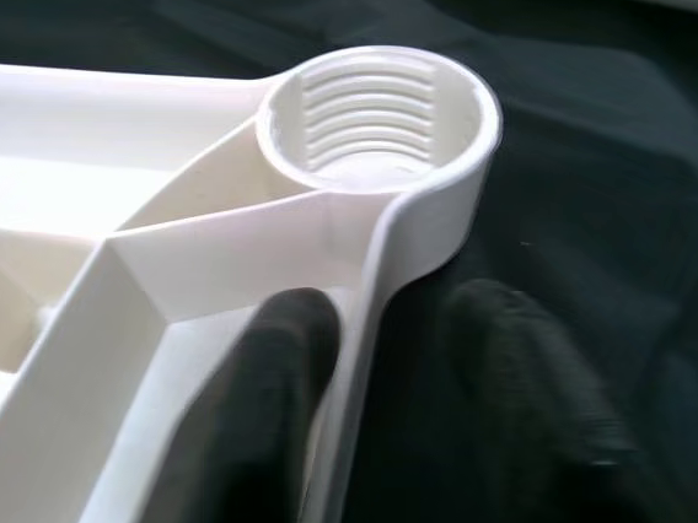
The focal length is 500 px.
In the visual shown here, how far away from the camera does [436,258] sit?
13.7 centimetres

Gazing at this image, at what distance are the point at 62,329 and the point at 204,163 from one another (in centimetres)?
6.0

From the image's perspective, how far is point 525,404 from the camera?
62mm

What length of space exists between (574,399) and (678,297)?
0.315 feet

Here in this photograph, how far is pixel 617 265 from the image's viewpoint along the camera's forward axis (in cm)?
14.1

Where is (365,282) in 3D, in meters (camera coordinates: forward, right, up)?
(0.101, 0.003, -0.004)

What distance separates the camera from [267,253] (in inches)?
4.85

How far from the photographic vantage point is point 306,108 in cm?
15.5

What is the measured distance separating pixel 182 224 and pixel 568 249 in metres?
0.106

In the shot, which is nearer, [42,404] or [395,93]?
[42,404]

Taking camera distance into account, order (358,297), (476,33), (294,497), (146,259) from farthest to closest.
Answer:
(476,33), (146,259), (358,297), (294,497)

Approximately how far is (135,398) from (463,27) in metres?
0.189

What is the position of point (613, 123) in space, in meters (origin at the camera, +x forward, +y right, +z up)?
(0.171, 0.090, 0.047)

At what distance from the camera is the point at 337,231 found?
115mm

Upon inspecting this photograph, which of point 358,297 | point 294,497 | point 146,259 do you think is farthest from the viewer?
point 146,259

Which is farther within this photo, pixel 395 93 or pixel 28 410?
pixel 395 93

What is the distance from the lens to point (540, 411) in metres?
0.061

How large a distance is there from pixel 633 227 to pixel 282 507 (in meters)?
0.134

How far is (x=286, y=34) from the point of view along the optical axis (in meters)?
0.213

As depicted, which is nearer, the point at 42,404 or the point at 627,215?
the point at 42,404

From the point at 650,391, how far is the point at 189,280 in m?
0.119

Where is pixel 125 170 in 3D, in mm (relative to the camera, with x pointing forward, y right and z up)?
(185, -83, 34)

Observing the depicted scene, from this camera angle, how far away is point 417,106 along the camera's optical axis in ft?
0.466
